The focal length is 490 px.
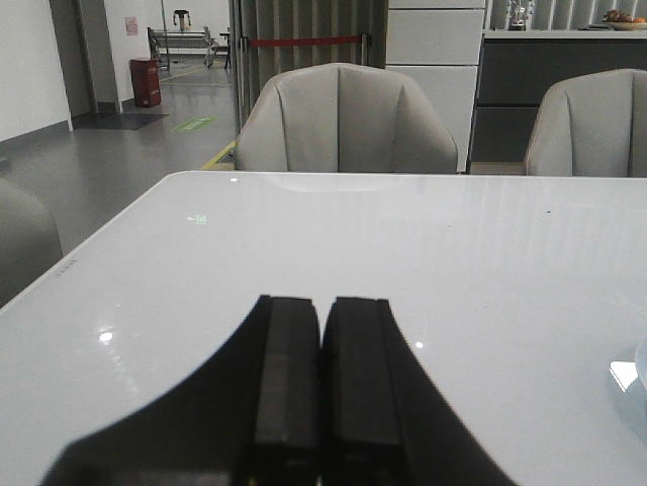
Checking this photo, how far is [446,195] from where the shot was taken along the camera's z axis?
785mm

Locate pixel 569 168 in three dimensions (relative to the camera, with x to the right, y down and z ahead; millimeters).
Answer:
(500, -106, 1019)

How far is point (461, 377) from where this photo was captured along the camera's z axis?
0.39 m

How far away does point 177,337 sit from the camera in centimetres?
44.1

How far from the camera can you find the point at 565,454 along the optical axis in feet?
1.06

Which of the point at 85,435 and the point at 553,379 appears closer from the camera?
the point at 85,435

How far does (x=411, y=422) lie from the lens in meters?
0.07

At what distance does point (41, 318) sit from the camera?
0.47m

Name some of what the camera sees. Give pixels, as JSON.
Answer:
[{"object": "plate", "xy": [642, 380]}]

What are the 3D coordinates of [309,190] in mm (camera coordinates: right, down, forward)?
(-24, -49, 811)

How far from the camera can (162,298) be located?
504 mm

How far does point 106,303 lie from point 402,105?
812mm

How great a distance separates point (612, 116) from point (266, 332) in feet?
3.72

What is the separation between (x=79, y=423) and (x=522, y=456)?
0.30 m

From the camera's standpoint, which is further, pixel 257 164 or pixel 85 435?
pixel 257 164

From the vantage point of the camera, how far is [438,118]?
1.10m

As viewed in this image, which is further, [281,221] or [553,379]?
[281,221]

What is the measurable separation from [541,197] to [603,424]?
0.48 m
